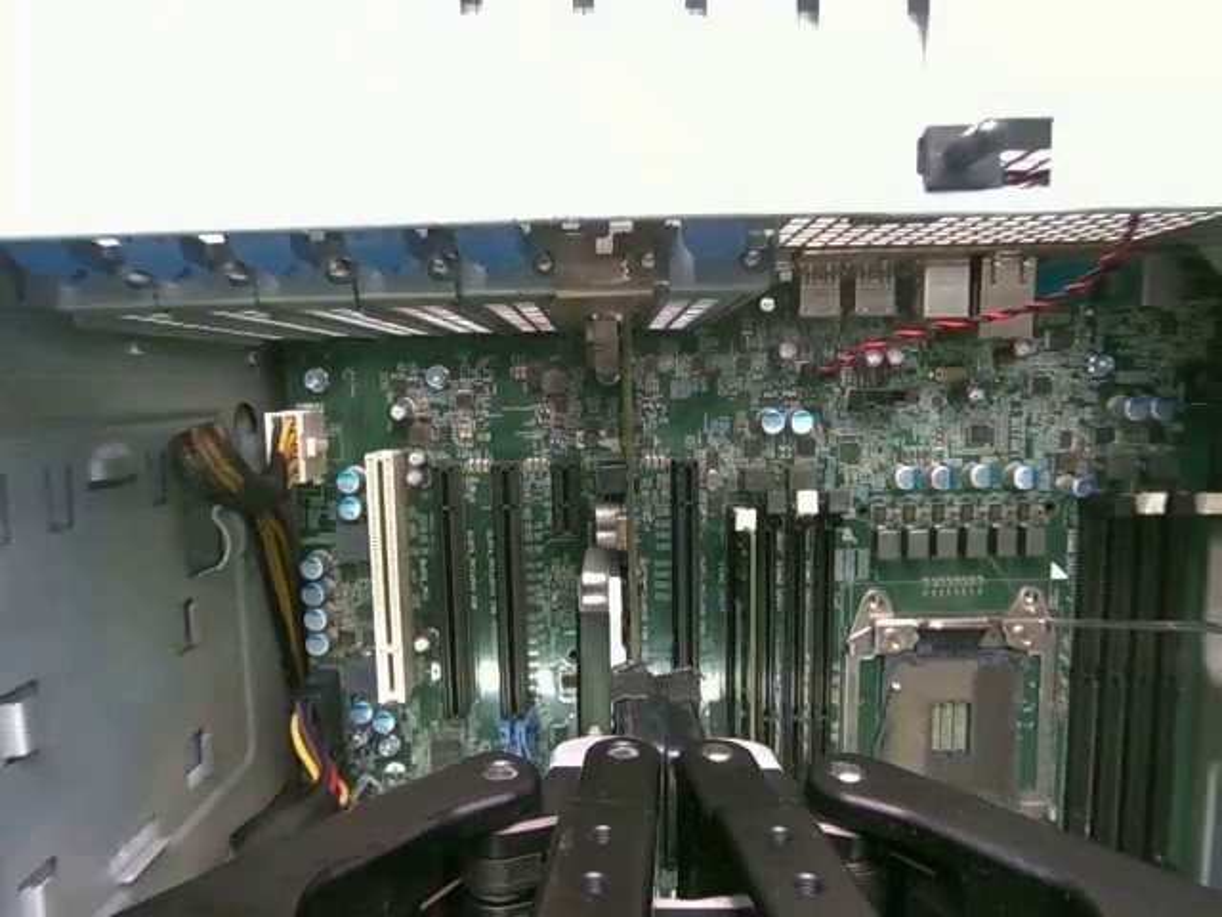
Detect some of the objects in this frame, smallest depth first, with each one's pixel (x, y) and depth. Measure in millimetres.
black yellow cable bundle: [205, 459], 192 mm
green motherboard: [877, 554], 263 mm

